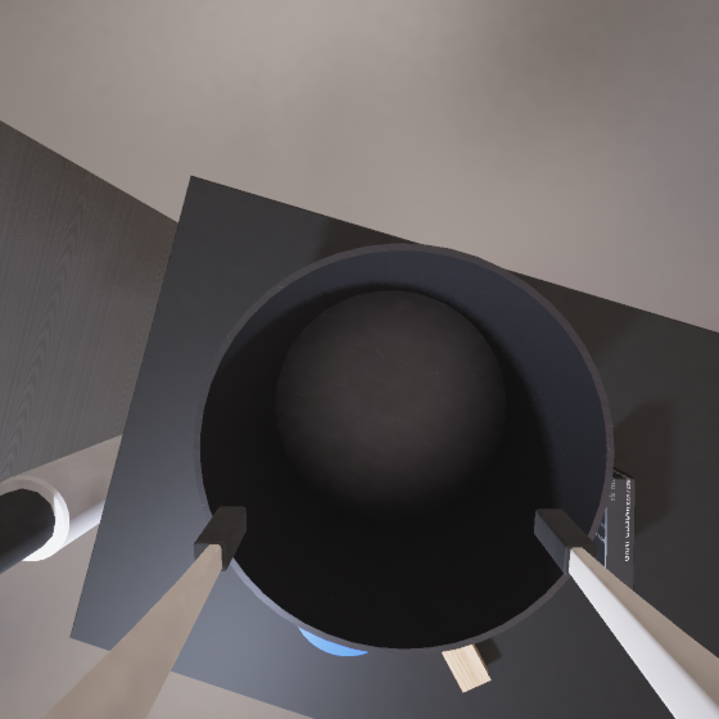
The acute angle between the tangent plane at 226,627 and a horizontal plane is 0°.
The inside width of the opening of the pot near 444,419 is 0.234 metres.
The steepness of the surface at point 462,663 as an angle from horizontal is 0°.
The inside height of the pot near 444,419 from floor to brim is 0.153 metres.
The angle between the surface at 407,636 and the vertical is 0°.
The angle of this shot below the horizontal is 86°.
